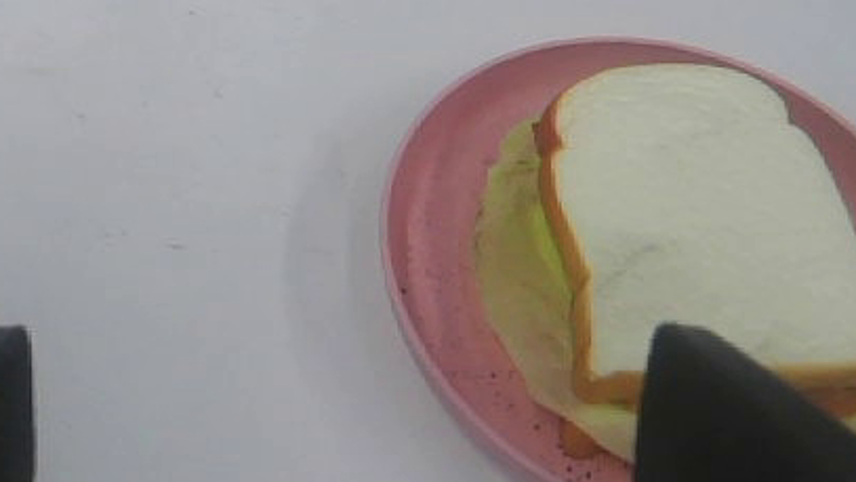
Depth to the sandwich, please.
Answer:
Estimated at 371mm.
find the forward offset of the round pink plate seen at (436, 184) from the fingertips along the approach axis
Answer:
Estimated 286mm.
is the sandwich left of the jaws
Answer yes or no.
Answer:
No.
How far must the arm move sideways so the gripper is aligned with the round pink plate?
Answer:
45mm to the right.
